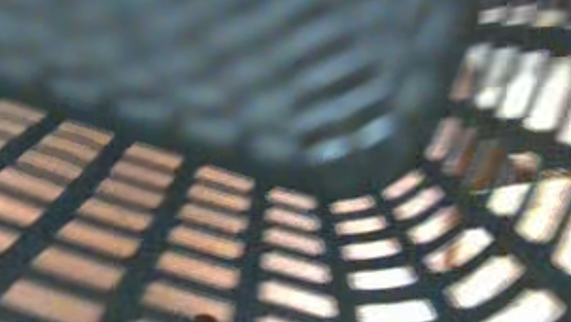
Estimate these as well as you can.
From where this photo was taken, how far away is the surface at 346,57, in cm? Return JSON.
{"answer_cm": 31.6}
I'd like the distance from the camera to the surface at 386,29. Measure in cm. Return JSON.
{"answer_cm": 31.4}
So how far away from us is the surface at 358,8 in this picture, in cm? Return JSON.
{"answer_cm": 31.3}
Can you measure the surface at 112,25 to the surface at 193,101, in cm? Return JSON.
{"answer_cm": 5.9}
Let me check the distance from the surface at 358,8 to the surface at 346,57. Measure in cm. Return JSON.
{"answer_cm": 2.5}
What is the distance between the camera and the surface at 112,25, in cm? Return JSON.
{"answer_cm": 31.1}
